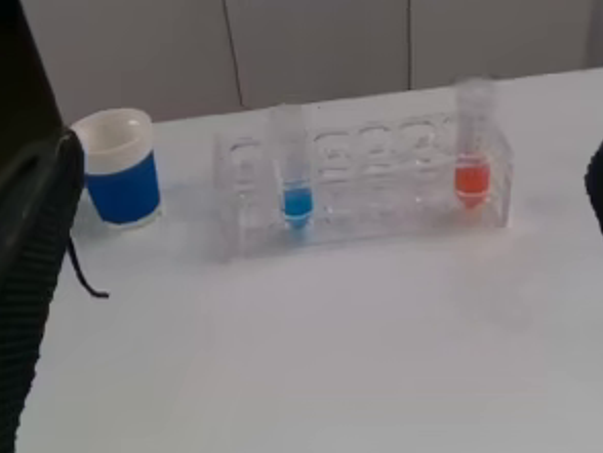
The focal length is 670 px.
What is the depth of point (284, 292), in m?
0.52
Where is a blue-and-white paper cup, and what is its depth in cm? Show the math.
Location: (113, 132)
Edge pixels: (108, 111), (135, 225)
Size in pixels = √((135 - 108)² + (225 - 111)²) = 117 px
True size ≈ 10.6 cm
Distance = focal length × true size / size in pixels = 670 × 10.6 / 117 = 60.7 cm
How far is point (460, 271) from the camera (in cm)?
51.4
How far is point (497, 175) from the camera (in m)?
0.53
